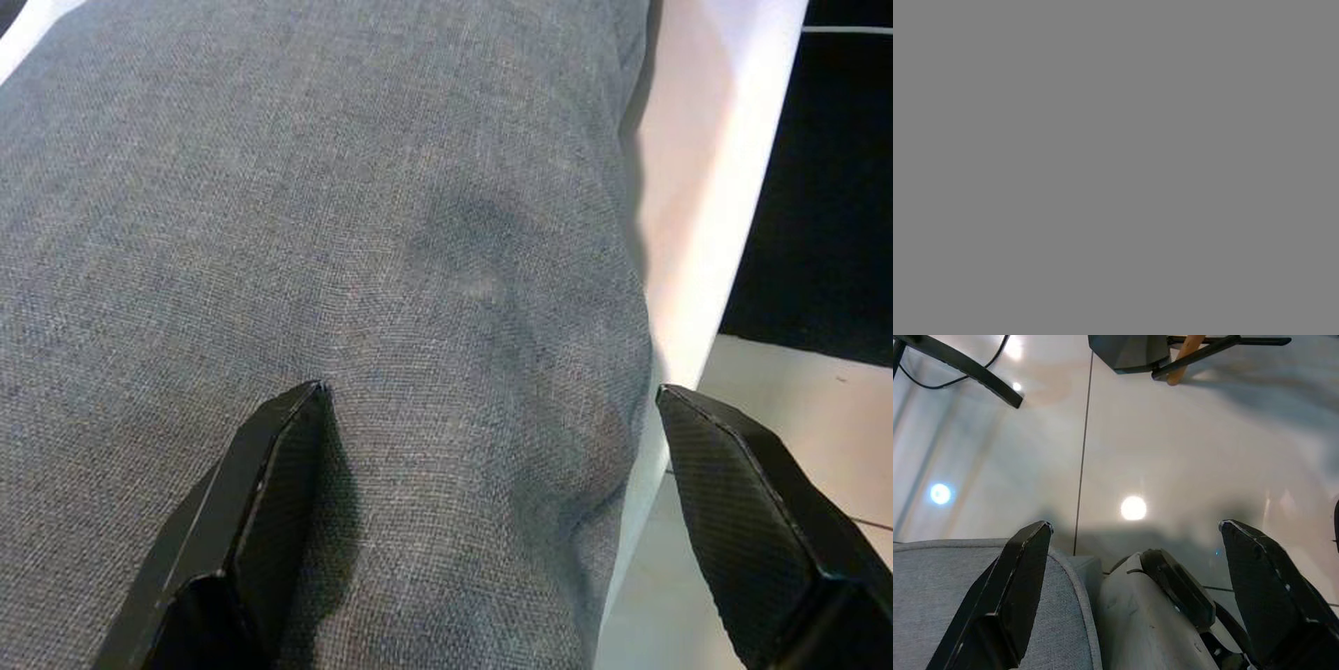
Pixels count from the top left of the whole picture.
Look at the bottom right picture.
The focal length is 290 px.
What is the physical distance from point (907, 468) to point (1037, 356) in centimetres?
39.9

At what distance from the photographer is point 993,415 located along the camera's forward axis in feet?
2.074

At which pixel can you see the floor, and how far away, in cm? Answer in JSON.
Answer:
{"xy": [1172, 461], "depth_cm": 53.6}

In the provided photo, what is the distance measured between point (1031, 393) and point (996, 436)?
118 mm

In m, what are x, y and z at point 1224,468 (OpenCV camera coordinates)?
(0.192, -0.060, 0.514)

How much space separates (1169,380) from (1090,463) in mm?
220

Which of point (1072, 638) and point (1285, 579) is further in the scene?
point (1072, 638)

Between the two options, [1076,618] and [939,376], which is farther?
[939,376]

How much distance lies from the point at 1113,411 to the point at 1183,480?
0.200m

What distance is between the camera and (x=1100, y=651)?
18.9 cm

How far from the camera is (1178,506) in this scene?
0.525 metres

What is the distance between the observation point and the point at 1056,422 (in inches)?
23.53

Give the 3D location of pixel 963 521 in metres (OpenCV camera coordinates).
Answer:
(-0.336, 0.044, 0.615)

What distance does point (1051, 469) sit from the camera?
58.7 cm

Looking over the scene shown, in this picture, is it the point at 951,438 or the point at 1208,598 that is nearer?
the point at 1208,598

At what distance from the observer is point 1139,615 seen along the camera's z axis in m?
0.202

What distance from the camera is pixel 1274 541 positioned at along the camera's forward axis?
86 mm

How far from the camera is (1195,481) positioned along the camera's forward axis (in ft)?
1.715
